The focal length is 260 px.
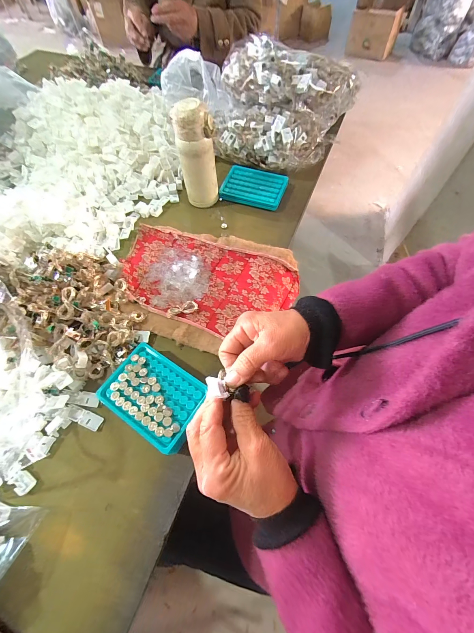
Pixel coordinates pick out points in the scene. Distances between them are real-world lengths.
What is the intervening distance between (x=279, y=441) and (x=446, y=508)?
0.276 meters

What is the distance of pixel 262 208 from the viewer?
55.5cm

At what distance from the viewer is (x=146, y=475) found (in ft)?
1.073

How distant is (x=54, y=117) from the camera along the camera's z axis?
1.970ft

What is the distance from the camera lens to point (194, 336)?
0.409 m

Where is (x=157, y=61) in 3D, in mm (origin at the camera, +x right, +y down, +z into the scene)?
(-334, -1077, 1118)

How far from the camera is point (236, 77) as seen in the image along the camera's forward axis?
21.70 inches

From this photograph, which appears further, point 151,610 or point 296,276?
point 151,610

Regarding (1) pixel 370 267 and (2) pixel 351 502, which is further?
(1) pixel 370 267

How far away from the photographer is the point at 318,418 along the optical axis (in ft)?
0.992

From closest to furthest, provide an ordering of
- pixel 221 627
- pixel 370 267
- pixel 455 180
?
pixel 221 627 < pixel 455 180 < pixel 370 267

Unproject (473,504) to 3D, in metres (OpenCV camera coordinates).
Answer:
(0.127, 0.101, 0.135)

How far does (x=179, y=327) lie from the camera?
0.417 metres

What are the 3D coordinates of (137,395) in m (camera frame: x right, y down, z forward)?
(-0.134, 0.107, 0.342)

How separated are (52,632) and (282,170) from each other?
79.2 centimetres

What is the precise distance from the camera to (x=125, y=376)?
35.4cm

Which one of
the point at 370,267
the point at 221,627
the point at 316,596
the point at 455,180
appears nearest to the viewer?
the point at 316,596

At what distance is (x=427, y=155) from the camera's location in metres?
1.011

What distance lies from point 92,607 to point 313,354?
0.361 m

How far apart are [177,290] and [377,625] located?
43.6 centimetres

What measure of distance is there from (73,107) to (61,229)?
29.8 centimetres

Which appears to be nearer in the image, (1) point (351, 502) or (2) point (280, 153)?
(1) point (351, 502)

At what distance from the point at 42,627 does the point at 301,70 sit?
2.927ft
